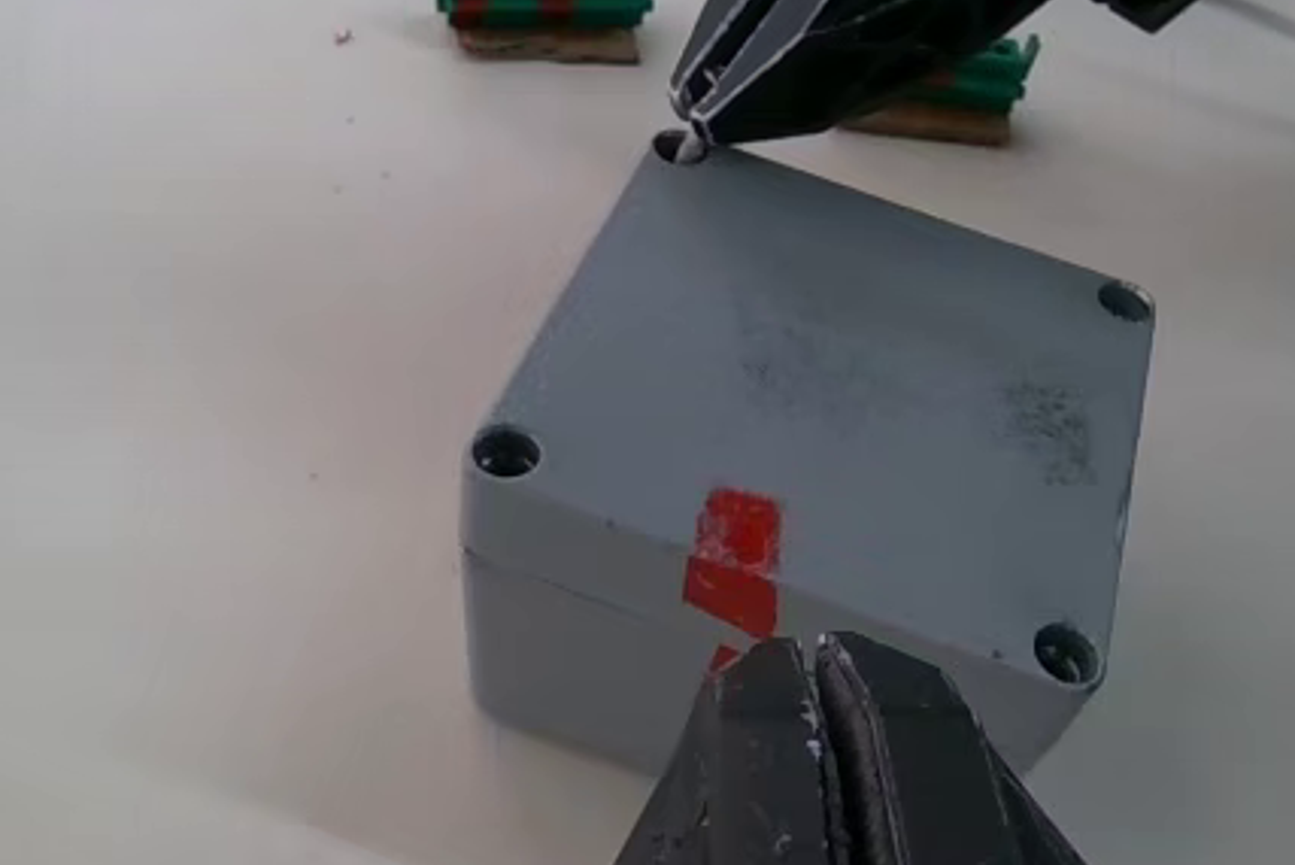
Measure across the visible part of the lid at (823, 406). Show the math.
Actual size ≈ 6.9 cm
Edge pixels: (530, 355), (1133, 460)
Size in pixels = √((1133 − 530)² + (460 − 355)²) = 612 px
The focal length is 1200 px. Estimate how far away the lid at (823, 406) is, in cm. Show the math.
Distance from the camera = focal length × actual size ÷ size in pixels = 1200 × 6.9 ÷ 612 = 13.5 cm
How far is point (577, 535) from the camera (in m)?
0.122
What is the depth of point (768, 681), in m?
0.084
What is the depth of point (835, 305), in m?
0.143
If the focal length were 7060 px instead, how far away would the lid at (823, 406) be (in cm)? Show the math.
Distance from the camera = focal length × actual size ÷ size in pixels = 7060 × 6.9 ÷ 612 = 79.6 cm
